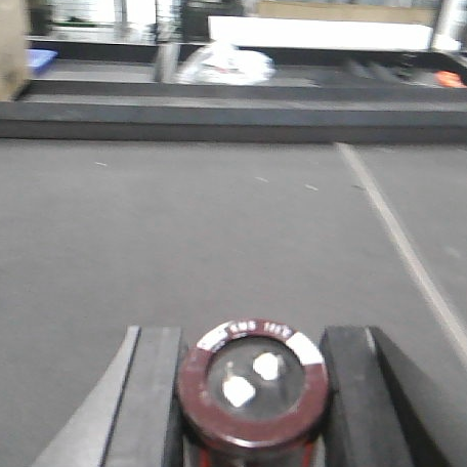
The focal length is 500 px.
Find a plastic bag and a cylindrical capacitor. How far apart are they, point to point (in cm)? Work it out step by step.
Plastic bag: pixel (219, 62), depth ~ 166.8 cm
Cylindrical capacitor: pixel (254, 378), depth ~ 10.3 cm
Gap across the image ~ 58.0 cm
Depth gap = 166.8 - 10.3 = 156.5 cm
Distance = sqrt(gap across the image**2 + depth gap**2) = sqrt(58.0**2 + 156.5**2) = 166.9 cm
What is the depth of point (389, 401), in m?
0.09
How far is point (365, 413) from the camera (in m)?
0.09
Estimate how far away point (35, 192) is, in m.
0.86
